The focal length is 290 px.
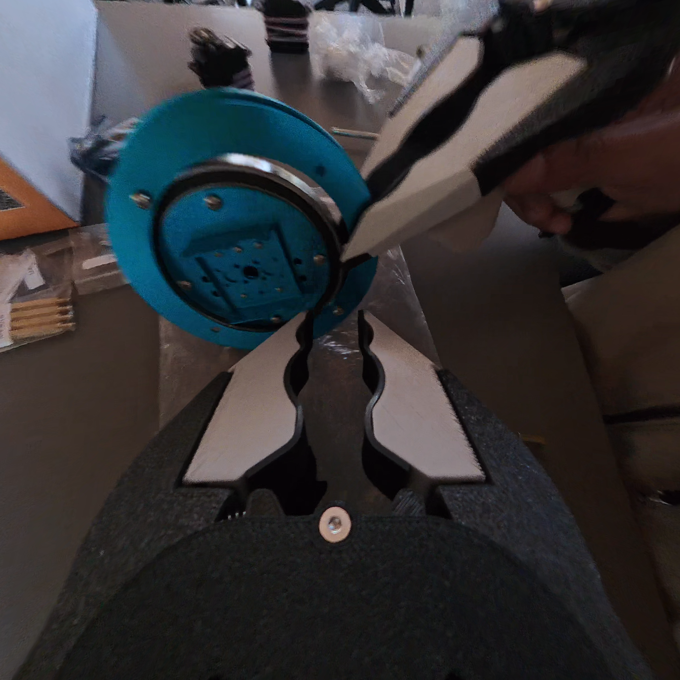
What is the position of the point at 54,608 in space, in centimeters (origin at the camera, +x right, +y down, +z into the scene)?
(-13.3, 12.5, 13.3)

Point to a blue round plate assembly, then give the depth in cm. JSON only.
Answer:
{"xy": [239, 239], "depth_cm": 12.3}

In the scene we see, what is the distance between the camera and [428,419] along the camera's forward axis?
77mm

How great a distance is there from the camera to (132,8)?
33.1cm

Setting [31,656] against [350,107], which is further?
[350,107]

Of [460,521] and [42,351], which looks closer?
[460,521]

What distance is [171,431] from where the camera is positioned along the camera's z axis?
2.88 inches

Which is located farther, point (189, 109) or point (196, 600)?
point (189, 109)

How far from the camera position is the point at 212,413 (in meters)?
0.078

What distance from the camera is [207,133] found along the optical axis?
101 millimetres

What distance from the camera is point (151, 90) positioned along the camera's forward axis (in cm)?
27.7

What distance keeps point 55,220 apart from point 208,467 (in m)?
0.246

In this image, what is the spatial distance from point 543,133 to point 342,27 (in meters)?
0.389

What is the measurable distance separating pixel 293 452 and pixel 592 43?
0.492ft

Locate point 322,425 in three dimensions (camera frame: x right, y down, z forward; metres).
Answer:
(-0.010, 0.051, 0.169)

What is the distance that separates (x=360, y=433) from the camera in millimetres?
168

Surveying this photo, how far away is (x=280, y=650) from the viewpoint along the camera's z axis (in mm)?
38

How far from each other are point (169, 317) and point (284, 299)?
6.3 centimetres
